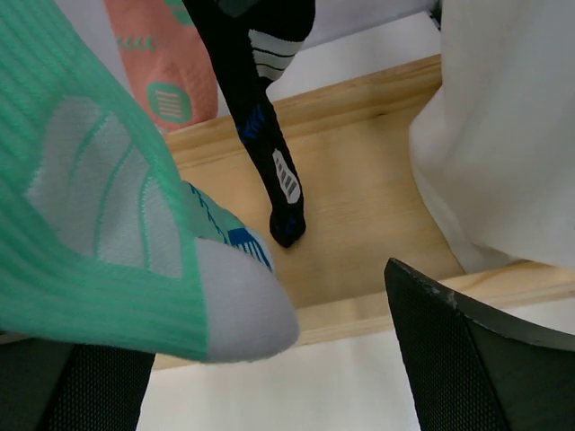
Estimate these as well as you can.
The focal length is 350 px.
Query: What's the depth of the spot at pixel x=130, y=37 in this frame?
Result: 11.5 inches
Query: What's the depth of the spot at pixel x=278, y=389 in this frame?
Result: 10.9 inches
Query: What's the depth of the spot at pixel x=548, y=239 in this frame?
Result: 7.0 inches
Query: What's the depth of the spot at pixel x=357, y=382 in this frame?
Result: 10.5 inches
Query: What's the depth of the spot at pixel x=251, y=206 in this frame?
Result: 14.4 inches
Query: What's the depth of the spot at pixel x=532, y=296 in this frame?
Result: 9.7 inches
